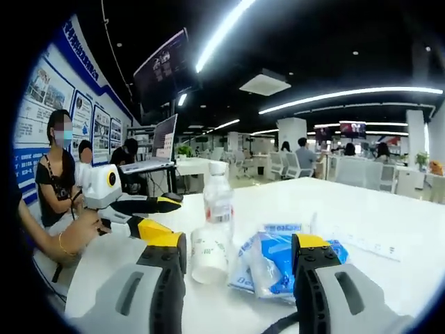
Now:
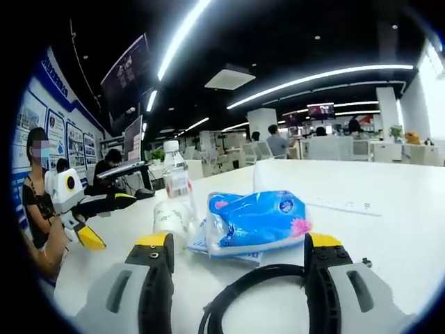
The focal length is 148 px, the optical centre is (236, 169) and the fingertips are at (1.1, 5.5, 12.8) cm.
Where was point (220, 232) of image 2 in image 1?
[272, 277]
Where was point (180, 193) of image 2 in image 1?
[221, 220]
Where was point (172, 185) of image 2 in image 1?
[214, 210]
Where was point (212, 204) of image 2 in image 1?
[265, 246]
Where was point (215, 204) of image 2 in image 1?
[268, 247]
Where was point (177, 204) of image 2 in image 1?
[219, 234]
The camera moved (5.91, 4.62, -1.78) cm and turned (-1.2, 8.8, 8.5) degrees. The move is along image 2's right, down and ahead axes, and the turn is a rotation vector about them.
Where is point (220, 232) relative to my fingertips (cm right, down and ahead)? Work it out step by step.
Same point in image 1: (272, 277)
Lens distortion: too large to triangulate
Estimated depth: about 16.6 cm
Right of the camera: about -2.0 cm
Down from the camera: about 7.5 cm
From the fingertips = (right, down, depth) - fingertips = (-2.0, 7.5, 16.6) - (1.1, 5.5, 12.8) = (-3.1, 2.0, 3.8) cm
Between the fingers? no
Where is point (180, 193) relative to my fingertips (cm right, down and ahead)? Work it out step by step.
Same point in image 1: (221, 220)
Lens distortion: small
With the camera's turn undone = (221, 220) rotated by (1.2, -8.8, -8.5) degrees = (205, 221)
Parallax in y = 221 - 193 = 28 px
Pixels from centre = 221 - 169 = 52 px
Depth = (focal length * move down - pixels from centre * move ahead) / parallax = (148 * 4.62 - 52 * (-1.78)) / 28 = (683.76 - (-92.56)) / 28 = 776.32 / 28 = 27.7 cm
Right of the camera: about -11.3 cm
Down from the camera: about 4.8 cm
From the fingertips = (right, down, depth) - fingertips = (-11.3, 4.8, 27.7) - (1.1, 5.5, 12.8) = (-12.4, -0.7, 14.9) cm
Between the fingers? no
